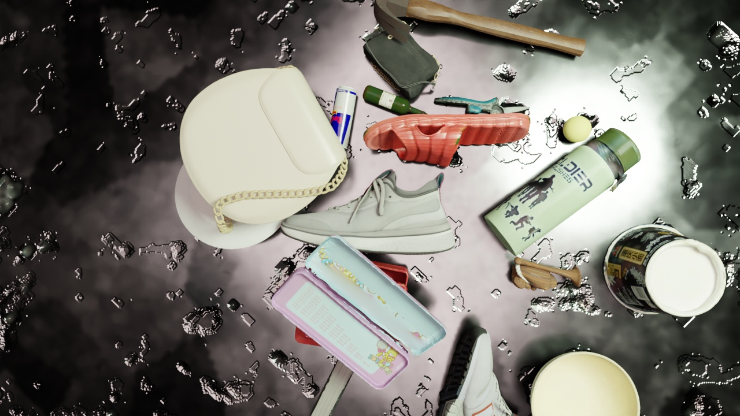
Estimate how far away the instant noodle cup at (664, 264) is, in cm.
75.6
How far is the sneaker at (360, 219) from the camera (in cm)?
80.0
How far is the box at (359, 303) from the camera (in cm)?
73.3
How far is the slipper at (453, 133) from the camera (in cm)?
78.2
